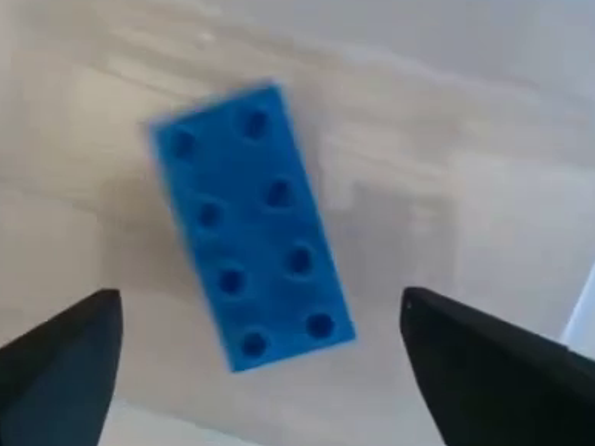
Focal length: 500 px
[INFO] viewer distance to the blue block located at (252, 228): 11.4 cm
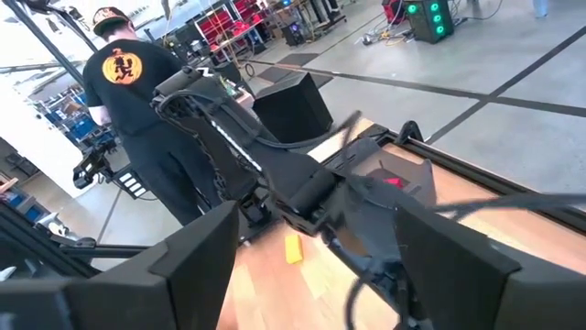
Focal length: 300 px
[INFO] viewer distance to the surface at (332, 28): 588.4 cm
